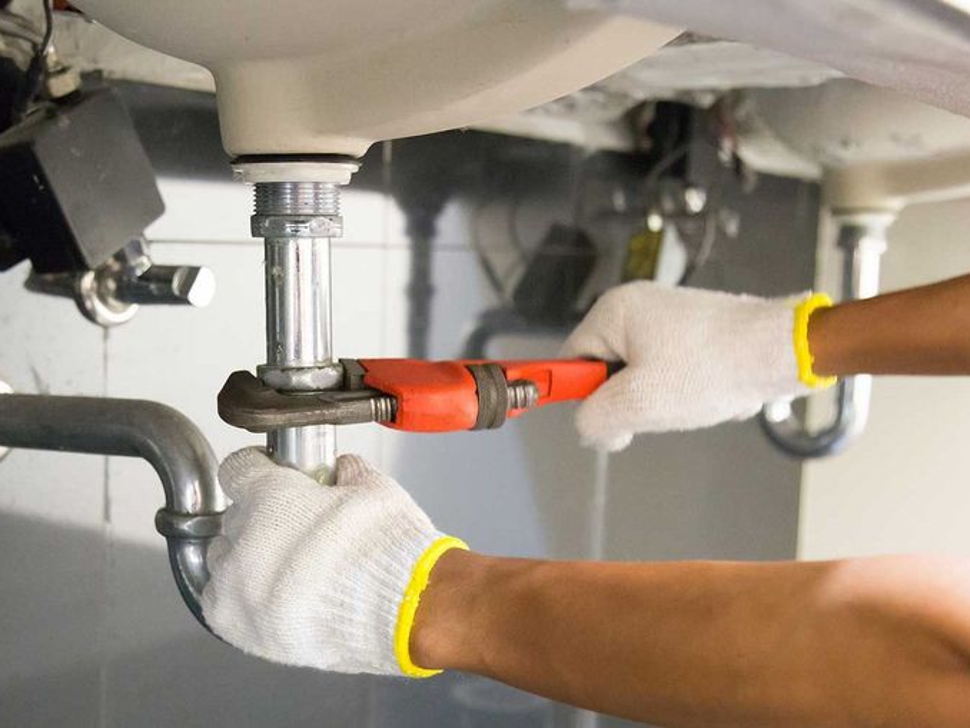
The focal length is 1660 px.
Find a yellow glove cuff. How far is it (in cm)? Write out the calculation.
Pixel: (412, 604)
Opposite edges: (401, 668), (438, 538)
Size in the image = √((438 - 401)² + (668 - 538)²) = 135 px
Actual size ≈ 6.0 cm
Distance from the camera = focal length · actual size / size in the image = 1660 · 6.0 / 135 = 73.8 cm
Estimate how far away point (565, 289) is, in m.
1.393
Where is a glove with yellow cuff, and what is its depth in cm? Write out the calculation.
Pixel: (691, 359)
Opposite edges: (565, 353), (829, 305)
Size in the image = √((829 - 565)² + (353 - 305)²) = 268 px
Actual size ≈ 15.9 cm
Distance from the camera = focal length · actual size / size in the image = 1660 · 15.9 / 268 = 98.5 cm
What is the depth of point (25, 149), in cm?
86.2
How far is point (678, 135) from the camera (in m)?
1.434
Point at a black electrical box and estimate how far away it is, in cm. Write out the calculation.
Pixel: (73, 182)
Opposite edges: (72, 95), (76, 269)
Size in the image = √((76 - 72)² + (269 - 95)²) = 174 px
Actual size ≈ 9.3 cm
Distance from the camera = focal length · actual size / size in the image = 1660 · 9.3 / 174 = 88.7 cm
